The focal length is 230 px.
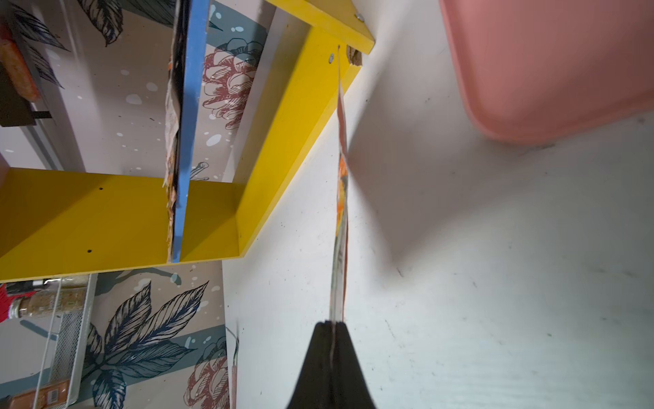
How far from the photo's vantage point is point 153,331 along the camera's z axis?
0.679m

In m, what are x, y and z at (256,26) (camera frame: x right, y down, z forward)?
(-0.151, -0.344, 0.482)

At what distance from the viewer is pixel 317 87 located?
27.2 centimetres

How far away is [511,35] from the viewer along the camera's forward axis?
123 millimetres

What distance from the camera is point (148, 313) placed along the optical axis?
0.692m

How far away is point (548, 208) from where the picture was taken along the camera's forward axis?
111 mm

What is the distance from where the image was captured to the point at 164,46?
488 mm

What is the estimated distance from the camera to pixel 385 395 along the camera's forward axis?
193 mm

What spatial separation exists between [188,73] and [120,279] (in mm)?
788

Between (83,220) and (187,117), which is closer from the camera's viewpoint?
(187,117)

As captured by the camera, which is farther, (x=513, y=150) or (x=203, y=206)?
(x=203, y=206)

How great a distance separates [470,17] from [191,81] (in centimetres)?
20.6

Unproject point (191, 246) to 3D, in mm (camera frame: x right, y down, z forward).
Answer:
(-301, 91, 505)

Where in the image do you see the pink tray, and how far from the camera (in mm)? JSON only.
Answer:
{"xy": [548, 70], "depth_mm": 110}

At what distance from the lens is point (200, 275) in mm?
799

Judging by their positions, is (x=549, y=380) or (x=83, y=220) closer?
(x=549, y=380)

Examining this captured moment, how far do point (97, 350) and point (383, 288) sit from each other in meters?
0.834

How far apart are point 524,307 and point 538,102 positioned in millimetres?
97

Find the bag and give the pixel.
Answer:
(341,212)
